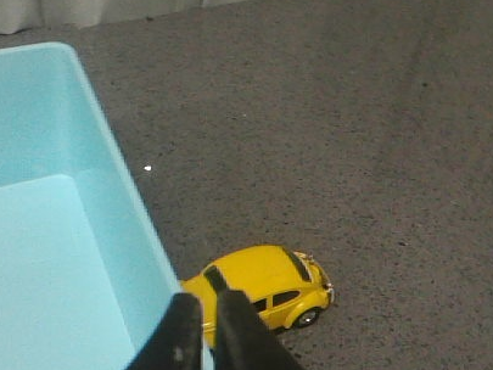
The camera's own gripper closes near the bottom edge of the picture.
Q: Give me the range from the camera to the car. Answer in inches.
A: 13.3 inches
Q: Give the lateral move that would center the gripper on the car. Answer in inches.
A: 1.9 inches to the right
